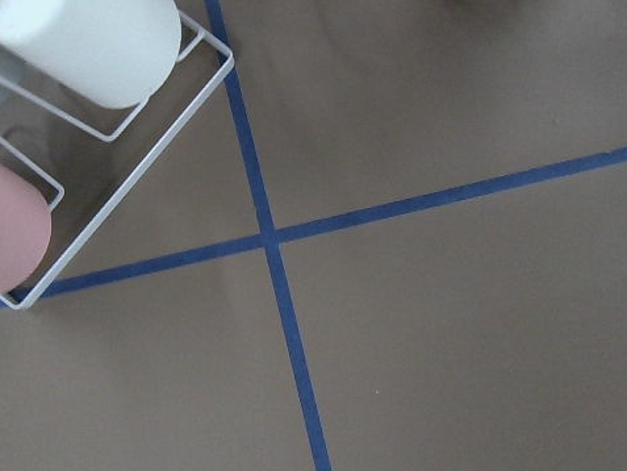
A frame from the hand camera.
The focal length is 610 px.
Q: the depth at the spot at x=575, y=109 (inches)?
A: 16.5in
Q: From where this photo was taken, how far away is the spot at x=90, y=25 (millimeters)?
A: 282mm
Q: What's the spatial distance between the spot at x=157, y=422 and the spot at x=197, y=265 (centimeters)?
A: 10.5cm
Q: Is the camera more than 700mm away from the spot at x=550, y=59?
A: no
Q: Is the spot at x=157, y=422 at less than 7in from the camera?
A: no
